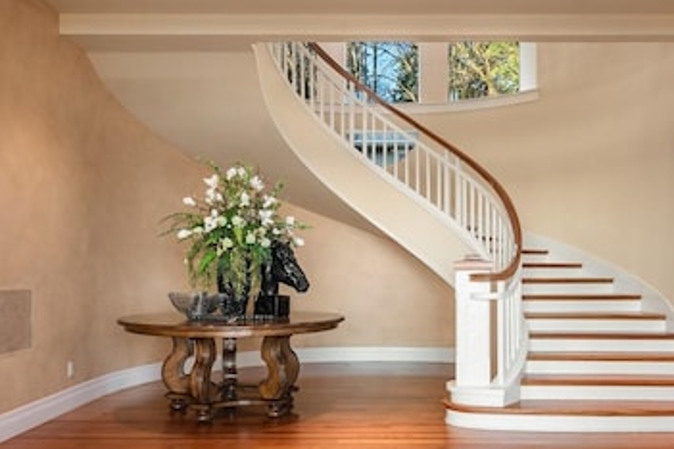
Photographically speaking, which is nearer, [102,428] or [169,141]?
[102,428]

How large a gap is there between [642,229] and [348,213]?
2.69 meters

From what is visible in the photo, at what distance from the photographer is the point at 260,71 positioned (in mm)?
7028

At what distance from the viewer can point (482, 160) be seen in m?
9.26

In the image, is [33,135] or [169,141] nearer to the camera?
[33,135]

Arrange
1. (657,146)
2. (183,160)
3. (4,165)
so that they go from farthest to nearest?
1. (183,160)
2. (657,146)
3. (4,165)

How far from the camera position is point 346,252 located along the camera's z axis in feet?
30.4

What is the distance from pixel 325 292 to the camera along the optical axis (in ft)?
30.3

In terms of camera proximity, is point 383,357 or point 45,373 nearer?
point 45,373

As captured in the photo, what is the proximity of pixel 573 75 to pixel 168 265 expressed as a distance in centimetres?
430

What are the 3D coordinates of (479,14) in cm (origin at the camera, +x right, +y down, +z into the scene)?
(97, -143, 581)

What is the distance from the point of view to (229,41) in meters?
6.19

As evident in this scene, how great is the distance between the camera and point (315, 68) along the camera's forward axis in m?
7.86

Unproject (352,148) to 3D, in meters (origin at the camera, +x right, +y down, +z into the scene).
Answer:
(0.14, -0.68, 7.70)

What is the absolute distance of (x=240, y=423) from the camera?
597cm

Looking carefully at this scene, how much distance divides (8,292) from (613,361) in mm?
4163

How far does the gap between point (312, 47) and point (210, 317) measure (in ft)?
9.90

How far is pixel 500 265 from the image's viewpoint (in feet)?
22.5

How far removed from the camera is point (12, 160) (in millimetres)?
5573

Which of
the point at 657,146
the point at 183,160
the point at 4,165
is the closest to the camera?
the point at 4,165

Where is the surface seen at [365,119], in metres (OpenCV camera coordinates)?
(0.26, -0.95, 7.82)

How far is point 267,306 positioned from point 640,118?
3541 mm

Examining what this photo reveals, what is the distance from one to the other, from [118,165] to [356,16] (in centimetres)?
279
